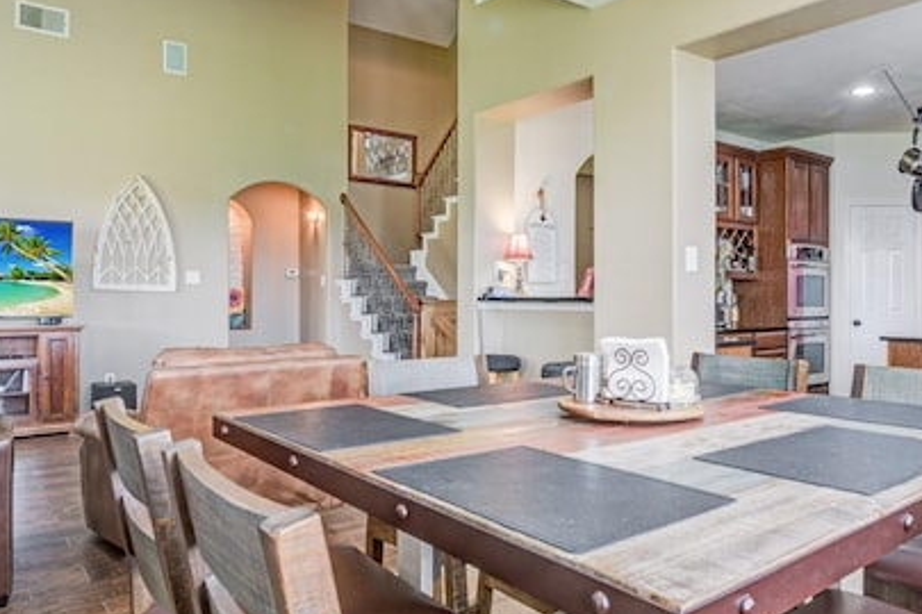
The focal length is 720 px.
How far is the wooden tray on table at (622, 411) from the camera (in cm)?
174.9
